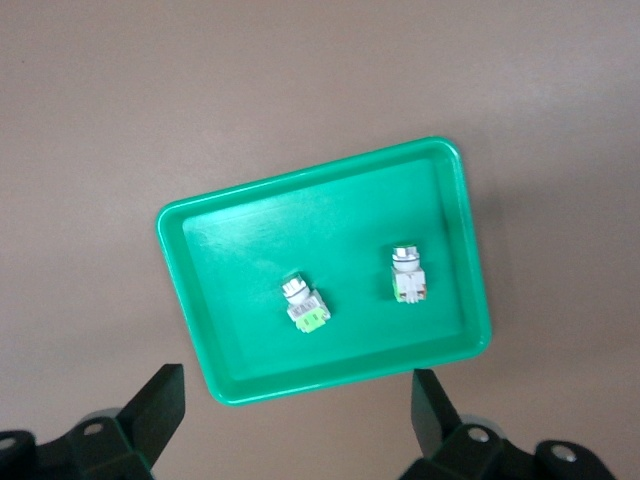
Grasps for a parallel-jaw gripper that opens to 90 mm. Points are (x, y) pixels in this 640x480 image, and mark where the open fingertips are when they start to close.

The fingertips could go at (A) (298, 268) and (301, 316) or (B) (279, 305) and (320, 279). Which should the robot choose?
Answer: B

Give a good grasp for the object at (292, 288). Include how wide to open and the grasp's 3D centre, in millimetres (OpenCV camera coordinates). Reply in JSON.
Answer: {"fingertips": [[282, 311], [325, 285]], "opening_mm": 59, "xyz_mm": [-22, 64, 453]}

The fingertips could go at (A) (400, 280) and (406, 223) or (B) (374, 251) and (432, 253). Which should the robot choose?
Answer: B

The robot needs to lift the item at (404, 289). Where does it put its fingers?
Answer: [[382, 271], [427, 265]]

